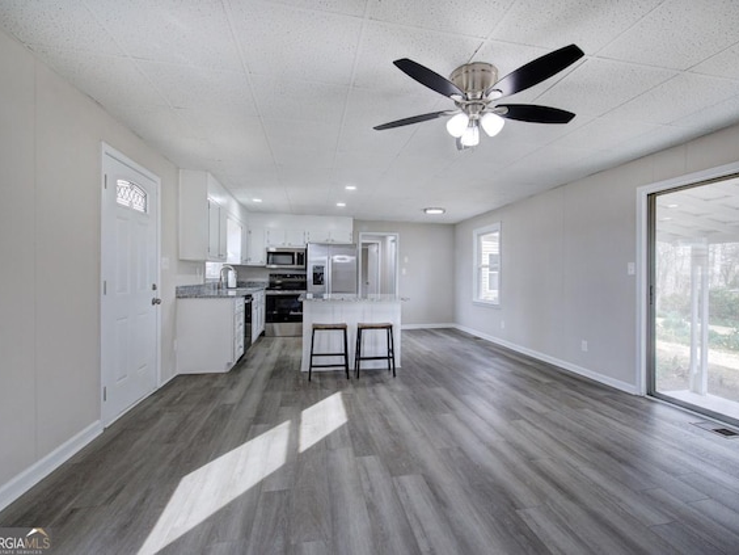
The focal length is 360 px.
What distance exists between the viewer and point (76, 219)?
2.48m

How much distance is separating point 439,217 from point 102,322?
19.2 ft

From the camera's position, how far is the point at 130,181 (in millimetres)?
3204

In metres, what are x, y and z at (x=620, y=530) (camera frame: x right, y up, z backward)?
(1.19, -1.19, -1.63)

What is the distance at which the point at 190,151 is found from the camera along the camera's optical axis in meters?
3.71

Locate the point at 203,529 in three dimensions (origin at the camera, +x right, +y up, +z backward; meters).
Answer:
(-0.76, -1.17, -1.71)

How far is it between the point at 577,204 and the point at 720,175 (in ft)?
5.17

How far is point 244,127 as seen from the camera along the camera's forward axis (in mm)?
3082

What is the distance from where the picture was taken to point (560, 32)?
69.0 inches

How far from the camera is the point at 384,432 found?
9.00 ft

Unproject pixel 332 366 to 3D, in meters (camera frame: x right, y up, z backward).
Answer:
(-0.43, -1.06, -4.28)

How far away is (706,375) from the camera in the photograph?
3.05 meters

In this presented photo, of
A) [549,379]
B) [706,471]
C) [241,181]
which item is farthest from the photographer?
[241,181]

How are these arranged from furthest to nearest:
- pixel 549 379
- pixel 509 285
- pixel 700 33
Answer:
pixel 509 285
pixel 549 379
pixel 700 33

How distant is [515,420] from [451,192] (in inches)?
129

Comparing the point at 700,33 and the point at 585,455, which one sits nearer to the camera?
the point at 700,33

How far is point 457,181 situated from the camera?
4574 millimetres

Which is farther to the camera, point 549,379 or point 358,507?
point 549,379

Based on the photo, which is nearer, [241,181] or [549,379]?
[549,379]

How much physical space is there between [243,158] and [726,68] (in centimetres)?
391

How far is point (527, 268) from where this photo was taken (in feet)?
17.8

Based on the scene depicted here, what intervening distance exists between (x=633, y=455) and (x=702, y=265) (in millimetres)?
1949

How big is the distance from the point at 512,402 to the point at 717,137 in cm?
286
